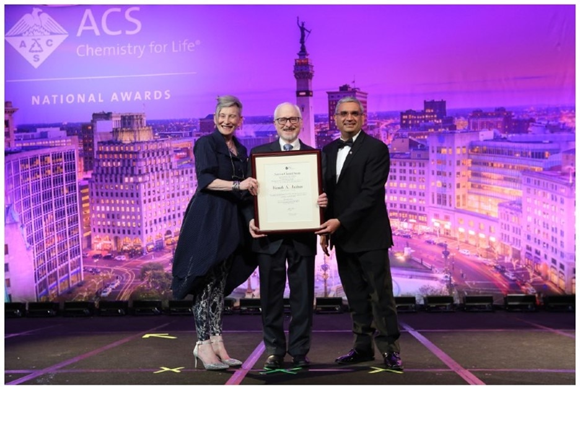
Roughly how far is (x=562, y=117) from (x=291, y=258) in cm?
482

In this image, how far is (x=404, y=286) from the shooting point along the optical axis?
841 cm

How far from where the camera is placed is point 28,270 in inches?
341

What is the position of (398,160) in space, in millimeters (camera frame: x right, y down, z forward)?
(1279, -747, 8812)

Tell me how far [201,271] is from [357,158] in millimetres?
1179

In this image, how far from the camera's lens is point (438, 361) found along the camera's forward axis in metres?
4.79

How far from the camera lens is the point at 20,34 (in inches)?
324

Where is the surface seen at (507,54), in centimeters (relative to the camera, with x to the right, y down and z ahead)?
(236, -184, 806)

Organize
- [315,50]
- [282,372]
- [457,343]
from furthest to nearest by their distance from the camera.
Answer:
[315,50] → [457,343] → [282,372]

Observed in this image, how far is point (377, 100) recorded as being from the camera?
8.16m

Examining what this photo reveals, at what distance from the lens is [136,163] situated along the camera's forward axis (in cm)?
898

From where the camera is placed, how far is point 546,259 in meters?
8.21

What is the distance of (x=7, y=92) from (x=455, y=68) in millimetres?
4991

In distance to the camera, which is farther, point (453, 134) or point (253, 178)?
point (453, 134)

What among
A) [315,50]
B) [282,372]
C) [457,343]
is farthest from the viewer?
[315,50]

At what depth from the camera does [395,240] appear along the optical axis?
8602mm

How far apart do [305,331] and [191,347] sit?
4.10 feet

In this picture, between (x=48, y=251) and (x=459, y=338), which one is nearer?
(x=459, y=338)

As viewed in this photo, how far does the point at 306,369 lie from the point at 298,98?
4.26 metres

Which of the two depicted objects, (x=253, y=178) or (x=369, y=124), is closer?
(x=253, y=178)

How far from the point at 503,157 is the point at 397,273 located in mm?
1788

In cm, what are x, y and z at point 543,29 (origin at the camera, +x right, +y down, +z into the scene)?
(272, -208, 798)

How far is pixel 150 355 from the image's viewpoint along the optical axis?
16.9 feet
